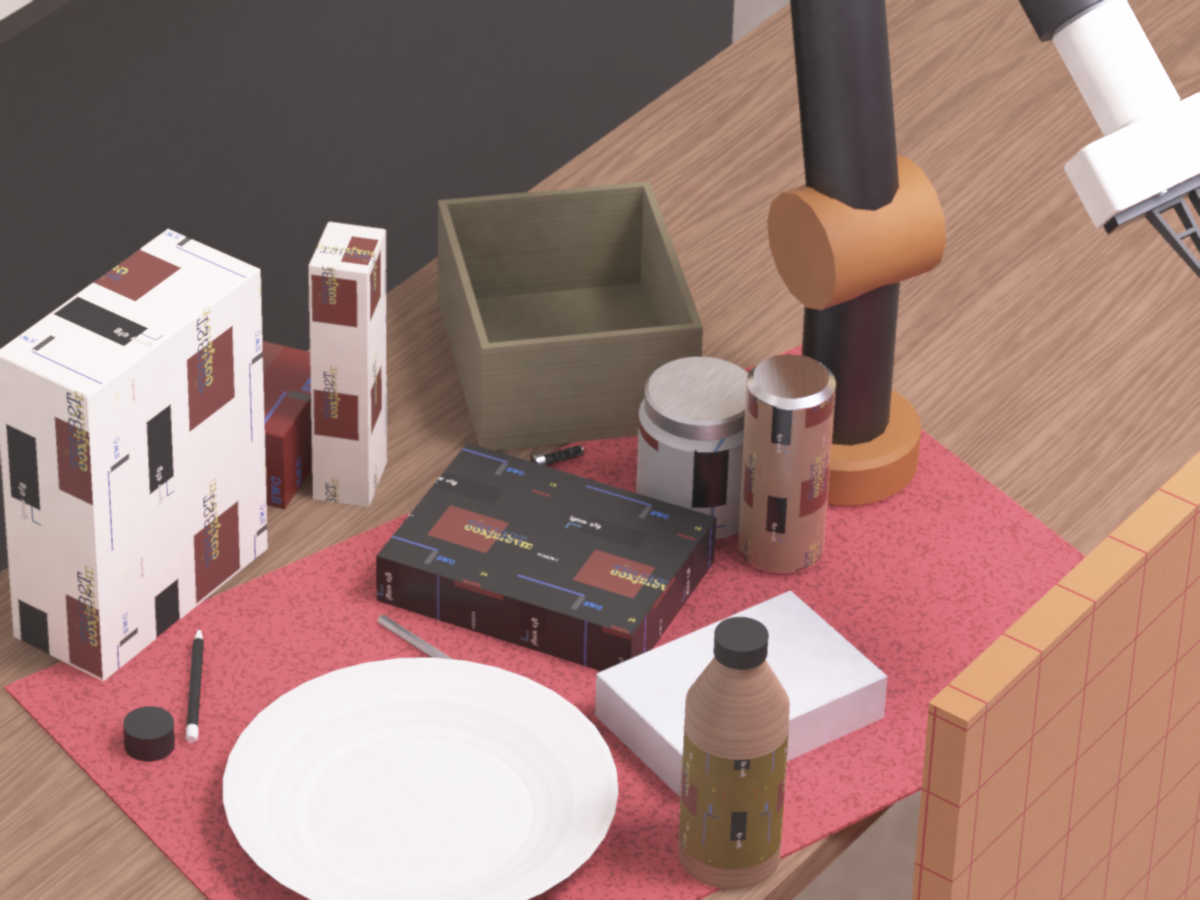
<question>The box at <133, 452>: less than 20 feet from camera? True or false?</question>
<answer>true</answer>
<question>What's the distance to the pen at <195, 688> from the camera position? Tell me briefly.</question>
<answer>The camera is 8.8 feet from the pen at <195, 688>.</answer>
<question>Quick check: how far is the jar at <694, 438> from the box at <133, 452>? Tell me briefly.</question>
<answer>That's roughly 1.2 feet.</answer>
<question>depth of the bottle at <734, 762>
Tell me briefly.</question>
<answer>The depth is 8.2 feet.</answer>
